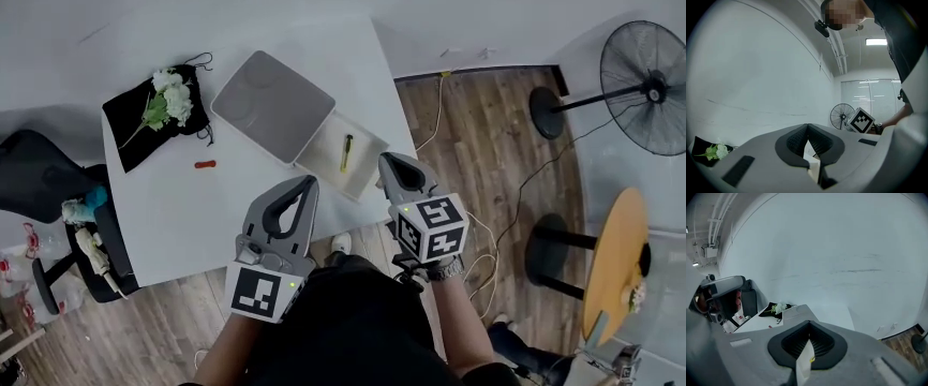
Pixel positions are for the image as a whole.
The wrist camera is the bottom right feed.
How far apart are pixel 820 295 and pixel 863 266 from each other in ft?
1.32

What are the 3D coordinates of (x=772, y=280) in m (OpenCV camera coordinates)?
(-0.373, -0.092, 0.678)

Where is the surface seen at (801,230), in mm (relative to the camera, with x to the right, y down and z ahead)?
(-52, -464, 419)

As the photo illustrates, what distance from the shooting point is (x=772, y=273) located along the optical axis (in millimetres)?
643

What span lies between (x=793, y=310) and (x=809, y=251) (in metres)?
0.47

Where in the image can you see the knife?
[812,359]

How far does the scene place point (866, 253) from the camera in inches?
12.93

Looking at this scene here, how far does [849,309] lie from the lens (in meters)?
0.51

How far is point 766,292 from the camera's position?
789mm

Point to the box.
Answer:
[802, 366]

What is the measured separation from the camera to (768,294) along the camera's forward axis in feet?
2.57

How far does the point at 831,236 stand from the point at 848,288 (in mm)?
411

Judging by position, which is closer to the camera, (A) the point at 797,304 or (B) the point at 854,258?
(B) the point at 854,258

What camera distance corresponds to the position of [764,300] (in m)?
0.86

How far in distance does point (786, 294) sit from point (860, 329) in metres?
0.91

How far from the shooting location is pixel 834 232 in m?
0.35

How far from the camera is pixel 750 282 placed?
85.6cm

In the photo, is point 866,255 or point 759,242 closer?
point 866,255
